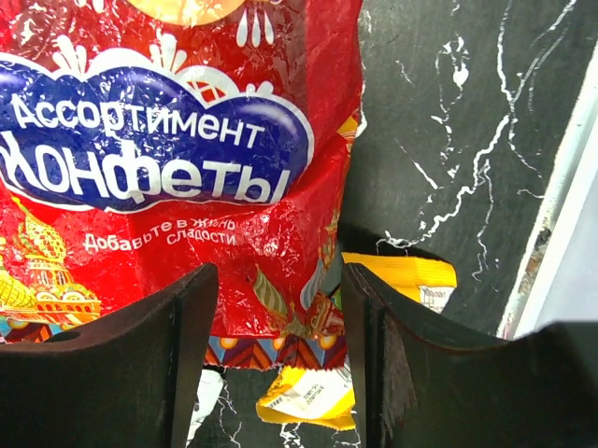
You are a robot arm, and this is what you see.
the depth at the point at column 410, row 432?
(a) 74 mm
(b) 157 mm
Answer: a
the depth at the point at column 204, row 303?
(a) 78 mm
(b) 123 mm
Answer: b
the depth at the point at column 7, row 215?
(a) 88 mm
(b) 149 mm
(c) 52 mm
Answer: b
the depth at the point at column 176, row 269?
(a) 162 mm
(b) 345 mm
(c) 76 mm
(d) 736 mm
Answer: a
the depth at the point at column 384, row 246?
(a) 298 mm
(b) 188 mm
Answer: b
